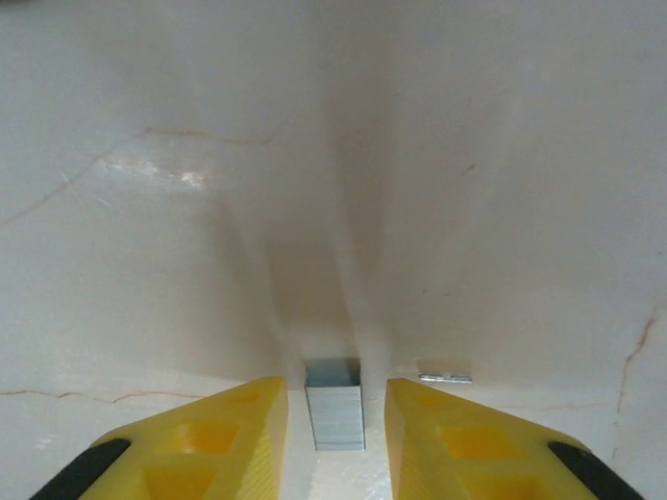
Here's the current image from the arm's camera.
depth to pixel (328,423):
103 millimetres.
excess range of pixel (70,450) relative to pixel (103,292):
34 millimetres.
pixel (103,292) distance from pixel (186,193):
32 millimetres.
